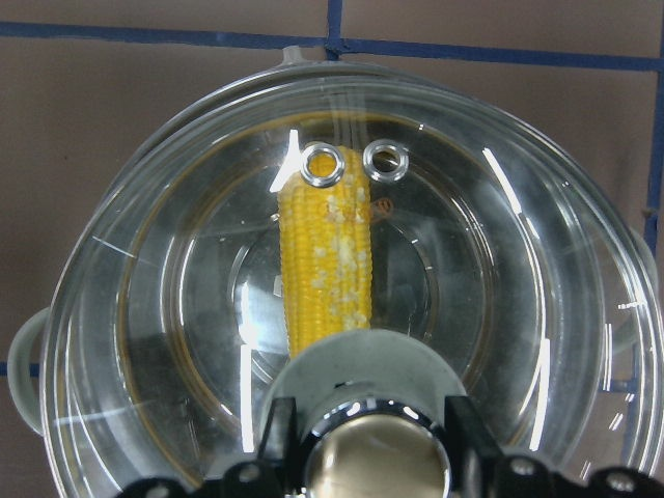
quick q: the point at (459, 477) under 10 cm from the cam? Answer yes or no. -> No
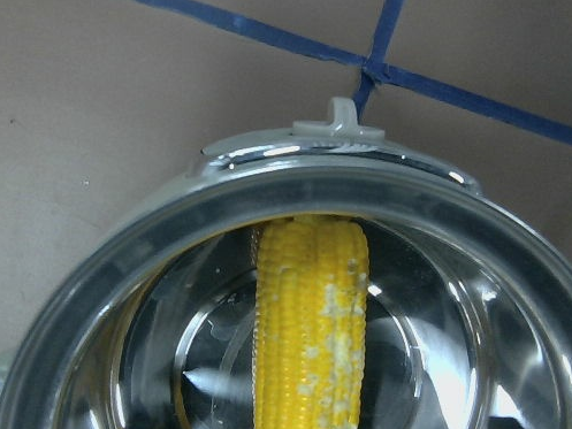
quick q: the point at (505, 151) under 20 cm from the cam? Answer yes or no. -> No
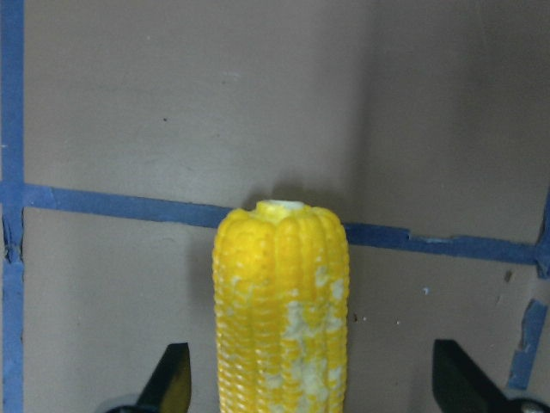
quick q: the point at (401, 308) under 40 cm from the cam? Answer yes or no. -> Yes
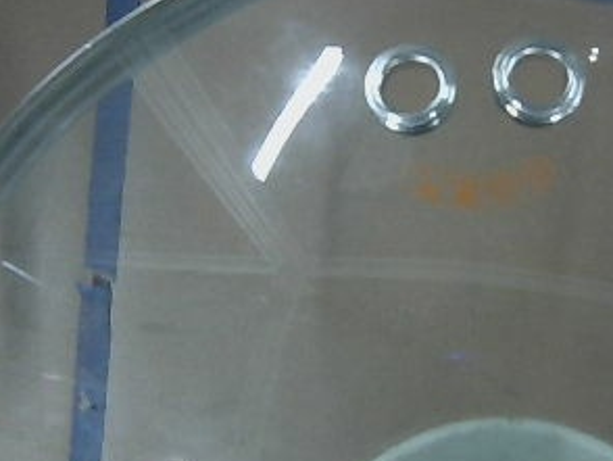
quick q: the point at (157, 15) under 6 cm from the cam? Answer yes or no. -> No
